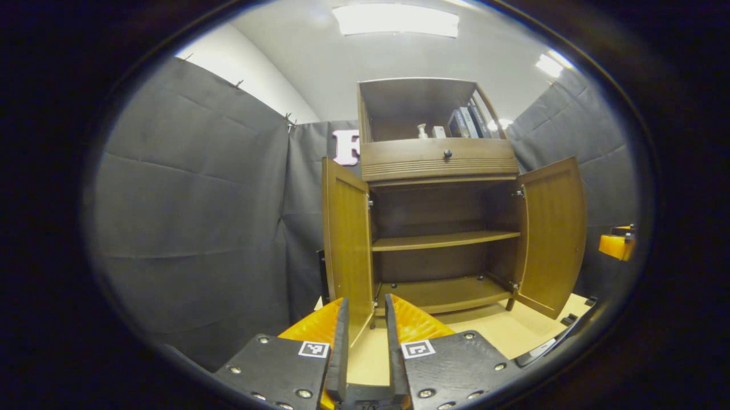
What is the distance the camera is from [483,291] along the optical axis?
1.971 ft

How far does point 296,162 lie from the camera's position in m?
1.31

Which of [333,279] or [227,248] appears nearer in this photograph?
[333,279]

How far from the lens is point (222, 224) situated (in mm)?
696

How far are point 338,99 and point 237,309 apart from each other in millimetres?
3332

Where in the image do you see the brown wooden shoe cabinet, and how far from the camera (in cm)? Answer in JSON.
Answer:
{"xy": [439, 165], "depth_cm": 57.8}

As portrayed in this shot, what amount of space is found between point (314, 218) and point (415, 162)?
865 mm

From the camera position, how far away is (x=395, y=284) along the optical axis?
0.88 metres

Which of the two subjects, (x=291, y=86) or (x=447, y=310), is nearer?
(x=447, y=310)

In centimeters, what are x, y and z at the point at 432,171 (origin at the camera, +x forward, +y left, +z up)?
(58.0, -23.2, 13.9)

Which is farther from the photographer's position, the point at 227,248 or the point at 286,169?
the point at 286,169

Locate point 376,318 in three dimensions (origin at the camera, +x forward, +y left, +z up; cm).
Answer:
(61.2, -5.0, -51.5)

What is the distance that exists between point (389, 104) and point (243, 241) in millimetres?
1201

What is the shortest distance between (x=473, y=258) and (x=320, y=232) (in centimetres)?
98.5

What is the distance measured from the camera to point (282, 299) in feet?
3.15

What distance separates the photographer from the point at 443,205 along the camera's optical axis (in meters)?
0.88

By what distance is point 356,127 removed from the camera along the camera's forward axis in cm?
139.4

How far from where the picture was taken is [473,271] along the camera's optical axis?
32.68 inches
